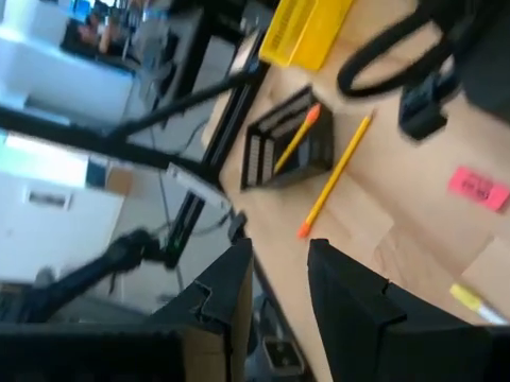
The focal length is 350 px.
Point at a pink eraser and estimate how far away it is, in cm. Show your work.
Pixel: (489, 192)
Opposite edges: (452, 176), (506, 201)
Size in the image = √((506 - 452)² + (201 - 176)²) = 60 px
Actual size ≈ 4.7 cm
Depth = focal length · actual size / size in the image = 350 · 4.7 / 60 = 27.4 cm
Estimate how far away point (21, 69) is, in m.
4.685
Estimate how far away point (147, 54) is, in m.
1.303
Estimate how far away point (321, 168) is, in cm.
42.3
